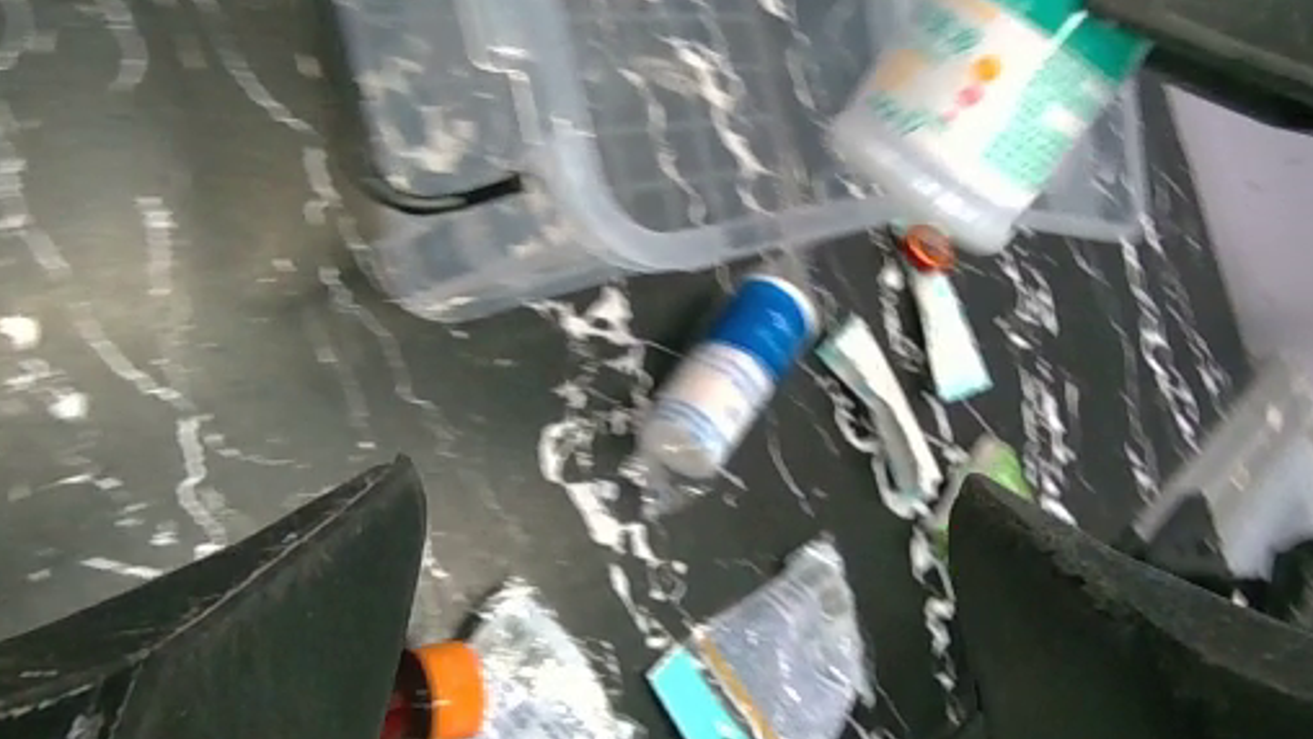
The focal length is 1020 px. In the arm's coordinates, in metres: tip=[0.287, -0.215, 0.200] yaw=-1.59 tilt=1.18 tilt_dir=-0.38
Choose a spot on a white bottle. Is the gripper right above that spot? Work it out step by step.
White bottle: at (1001, 73)
Going straight down, the gripper lands at: (271, 515)
Error right in the picture ~ 0.063 m
Error up in the picture ~ 0.080 m
Picture right, in the arm's axes = (cos(yaw), sin(yaw)) = (cos(-1.59), sin(-1.59)) = (-0.019, -1.000)
Picture up, in the arm's axes = (-sin(yaw), cos(yaw)) = (1.000, -0.019)
Move = error right * picture right + error up * picture up = 0.063 * (-0.019, -1.000) + 0.080 * (1.000, -0.019) = (0.079, -0.065) m
New position = tip + move = (0.287, -0.215) + (0.079, -0.065) = (0.366, -0.280) m
Length of the move = sqrt(0.079**2 + (-0.065)**2) = 0.102 m
Lined up (within 0.02 m)? 0.102 >= 0.02, so no
